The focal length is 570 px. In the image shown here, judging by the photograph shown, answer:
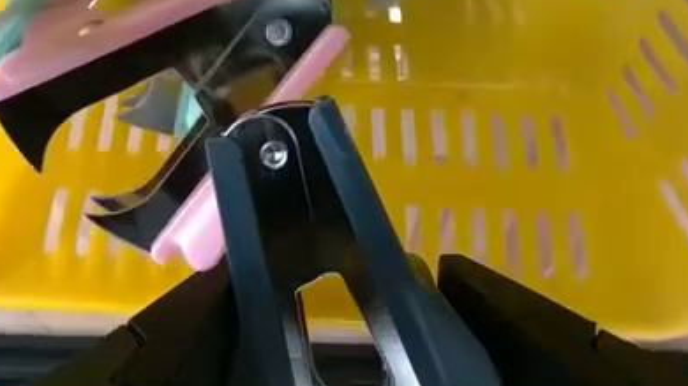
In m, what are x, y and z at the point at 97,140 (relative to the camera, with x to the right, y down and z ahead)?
(-0.056, -0.012, 0.125)

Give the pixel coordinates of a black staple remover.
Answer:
(314, 284)

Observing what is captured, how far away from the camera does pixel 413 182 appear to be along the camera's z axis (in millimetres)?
134

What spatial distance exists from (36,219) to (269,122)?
0.207 ft

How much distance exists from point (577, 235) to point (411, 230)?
0.036 metres

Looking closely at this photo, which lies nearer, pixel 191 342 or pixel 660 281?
pixel 191 342

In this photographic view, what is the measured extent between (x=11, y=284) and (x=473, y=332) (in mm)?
89

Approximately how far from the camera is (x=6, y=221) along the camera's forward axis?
11.3cm

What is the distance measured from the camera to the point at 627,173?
0.413 ft

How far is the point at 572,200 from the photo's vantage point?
132 mm

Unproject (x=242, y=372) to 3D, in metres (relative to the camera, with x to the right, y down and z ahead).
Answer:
(-0.015, 0.026, 0.082)

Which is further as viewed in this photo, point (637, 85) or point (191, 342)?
point (637, 85)

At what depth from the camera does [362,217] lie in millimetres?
81

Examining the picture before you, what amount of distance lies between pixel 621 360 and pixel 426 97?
0.086m

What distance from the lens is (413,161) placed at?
13.6 centimetres

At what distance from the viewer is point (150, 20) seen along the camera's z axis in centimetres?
8.0

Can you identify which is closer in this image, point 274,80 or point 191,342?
point 191,342

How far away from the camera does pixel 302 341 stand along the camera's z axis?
8.2 cm
